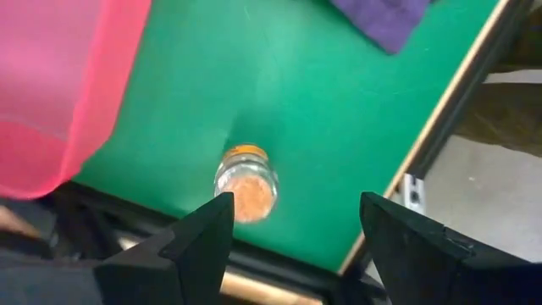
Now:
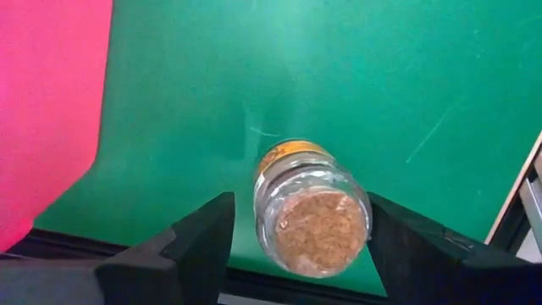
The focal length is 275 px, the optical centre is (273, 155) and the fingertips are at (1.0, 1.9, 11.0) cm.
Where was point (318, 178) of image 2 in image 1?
[252, 169]
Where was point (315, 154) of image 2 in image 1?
[256, 156]
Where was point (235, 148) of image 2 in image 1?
[208, 143]
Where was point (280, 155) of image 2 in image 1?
[235, 152]
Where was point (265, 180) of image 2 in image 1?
[223, 165]
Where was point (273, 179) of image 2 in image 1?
[228, 166]
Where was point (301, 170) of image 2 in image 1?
[244, 163]
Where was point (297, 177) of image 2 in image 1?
[240, 167]
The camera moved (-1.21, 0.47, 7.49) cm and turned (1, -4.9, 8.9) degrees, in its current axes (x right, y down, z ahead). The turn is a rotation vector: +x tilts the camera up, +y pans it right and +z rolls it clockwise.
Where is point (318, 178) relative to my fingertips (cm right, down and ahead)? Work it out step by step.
In image 1: (252, 169)
Lens distortion: small
Corrected for the turn = (252, 169) rotated by (-1, 4.9, -8.9) degrees = (278, 175)
Parallax in x = 278 - 318 = -40 px
Pixels from centre = 278 - 273 = 5 px
Depth = (focal length * move right - pixels from centre * move ahead) / parallax = (275 * (-1.21) - 5 * 7.49) / (-40) = (-332.75 - 37.45) / (-40) = -370.2 / (-40) = 9.3 cm
Right of the camera = (x - centre x) * depth / focal length = (318 - 273) * 9.3 / 275 = 1.5 cm
Down from the camera = (y - centre y) * depth / focal length = (178 - 155) * 9.3 / 275 = 0.8 cm
From the fingertips = (right, down, depth) - fingertips = (1.5, 0.8, 9.3) - (1.0, 1.9, 11.0) = (0.5, -1.1, -1.7) cm
Between the fingers? maybe
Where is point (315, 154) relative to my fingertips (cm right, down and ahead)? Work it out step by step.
In image 1: (256, 156)
Lens distortion: small
Corrected for the turn = (256, 156) rotated by (-1, 4.9, -8.9) degrees = (280, 162)
Parallax in x = 280 - 315 = -35 px
Pixels from centre = 280 - 273 = 7 px
Depth = (focal length * move right - pixels from centre * move ahead) / parallax = (275 * (-1.21) - 7 * 7.49) / (-35) = (-332.75 - 52.43) / (-35) = -385.18 / (-35) = 11.0 cm
Right of the camera = (x - centre x) * depth / focal length = (315 - 273) * 11.0 / 275 = 1.7 cm
Down from the camera = (y - centre y) * depth / focal length = (154 - 155) * 11.0 / 275 = 0.0 cm
From the fingertips = (right, down, depth) - fingertips = (1.7, 0.0, 11.0) - (1.0, 1.9, 11.0) = (0.7, -1.9, 0.0) cm
Between the fingers? maybe
